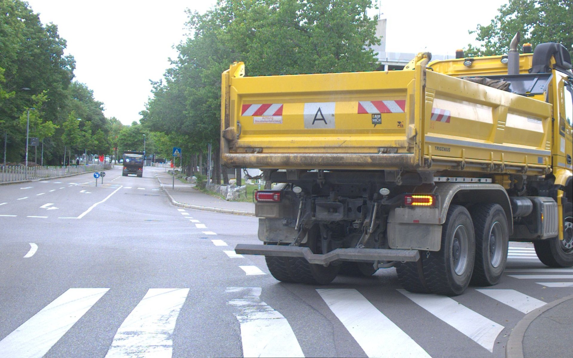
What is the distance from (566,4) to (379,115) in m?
29.7

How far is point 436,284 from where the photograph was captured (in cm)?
1168

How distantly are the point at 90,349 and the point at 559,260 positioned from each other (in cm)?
950

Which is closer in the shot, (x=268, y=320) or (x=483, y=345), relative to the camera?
(x=483, y=345)

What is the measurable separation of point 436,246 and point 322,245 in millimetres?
1705

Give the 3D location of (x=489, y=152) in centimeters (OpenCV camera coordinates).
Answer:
(251, -27, 1251)

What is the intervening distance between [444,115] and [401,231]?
140cm

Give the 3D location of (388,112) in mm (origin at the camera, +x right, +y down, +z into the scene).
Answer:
(1119, -676, 10987)

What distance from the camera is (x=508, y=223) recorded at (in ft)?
43.6

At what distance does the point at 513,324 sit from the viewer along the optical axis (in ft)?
33.0

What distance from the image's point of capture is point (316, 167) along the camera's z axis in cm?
1136

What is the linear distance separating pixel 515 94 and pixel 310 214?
3332mm

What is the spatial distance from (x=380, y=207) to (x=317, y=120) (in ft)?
3.99

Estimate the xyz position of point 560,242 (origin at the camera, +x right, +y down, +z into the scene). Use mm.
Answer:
(4232, 1030, 15697)

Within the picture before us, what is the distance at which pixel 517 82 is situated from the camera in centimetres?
1570

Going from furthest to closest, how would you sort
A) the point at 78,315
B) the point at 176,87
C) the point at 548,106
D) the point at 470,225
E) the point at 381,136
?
the point at 176,87 > the point at 548,106 > the point at 470,225 > the point at 381,136 > the point at 78,315

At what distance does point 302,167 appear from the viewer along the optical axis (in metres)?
11.4

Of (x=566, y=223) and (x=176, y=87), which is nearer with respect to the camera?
(x=566, y=223)

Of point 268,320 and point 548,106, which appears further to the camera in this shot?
point 548,106

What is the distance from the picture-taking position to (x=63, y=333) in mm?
9118

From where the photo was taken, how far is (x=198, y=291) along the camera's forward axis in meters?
12.3

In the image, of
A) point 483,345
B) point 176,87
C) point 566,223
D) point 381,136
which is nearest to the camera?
point 483,345

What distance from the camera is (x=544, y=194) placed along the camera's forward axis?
1584 centimetres
